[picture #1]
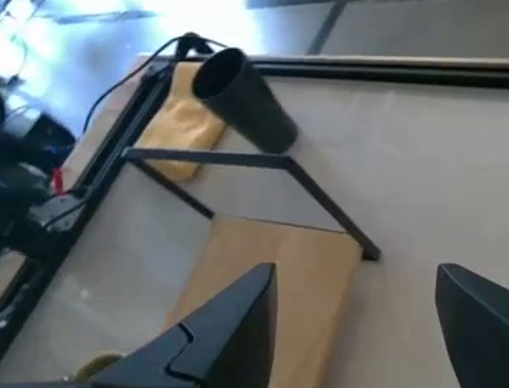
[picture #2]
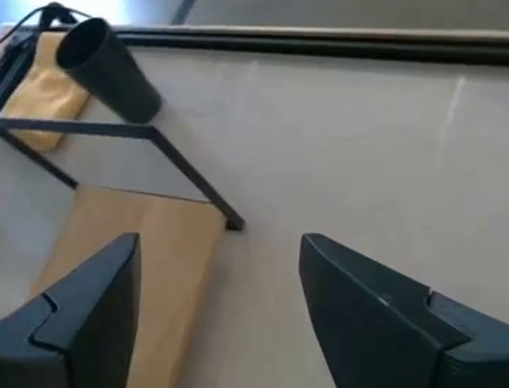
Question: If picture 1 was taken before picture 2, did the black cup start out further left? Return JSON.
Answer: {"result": "no"}

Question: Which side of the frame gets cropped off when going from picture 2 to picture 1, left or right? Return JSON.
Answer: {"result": "right"}

